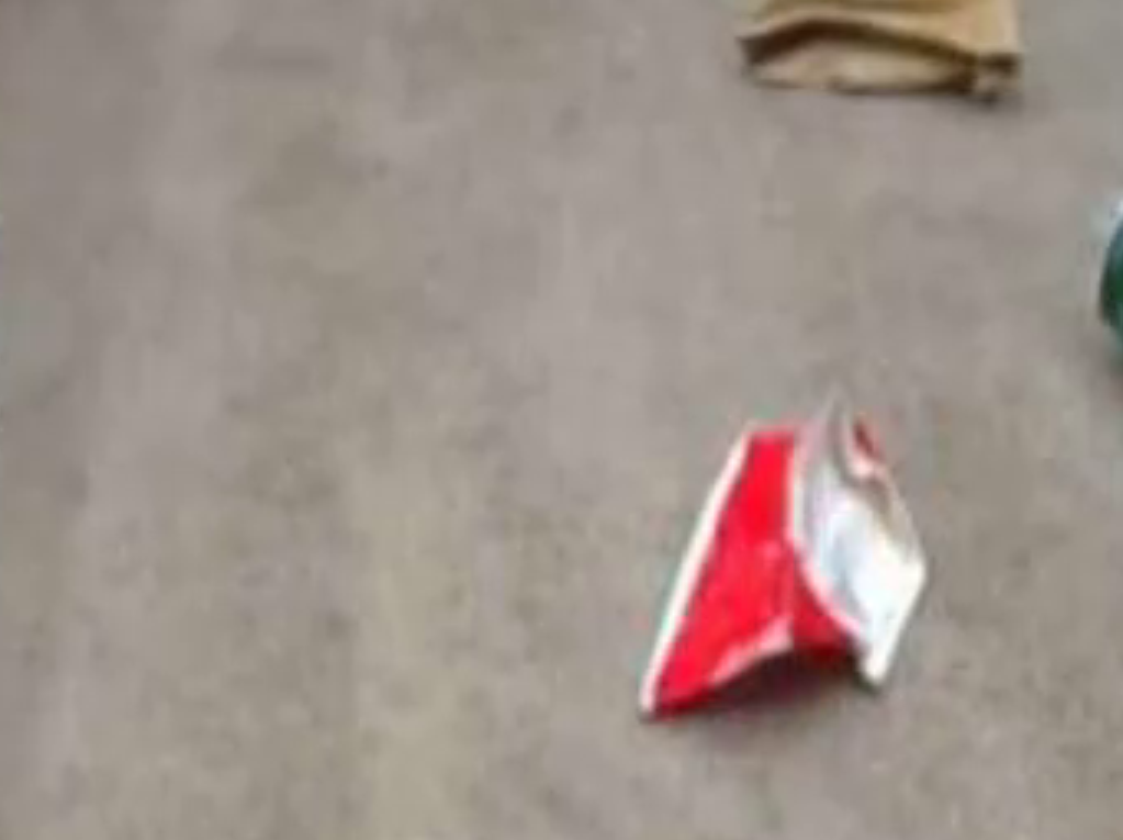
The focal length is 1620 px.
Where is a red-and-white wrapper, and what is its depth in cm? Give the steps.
Location: (801, 561)
Endpoints: (694, 538), (905, 622)
Size in pixels = sqrt((905 - 694)^2 + (622 - 538)^2) = 227 px
Physical size: about 9.5 cm
Depth = focal length * physical size / size in pixels = 1620 * 9.5 / 227 = 67.8 cm
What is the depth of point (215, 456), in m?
0.83
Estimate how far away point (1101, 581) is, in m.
0.73
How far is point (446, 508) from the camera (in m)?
0.79
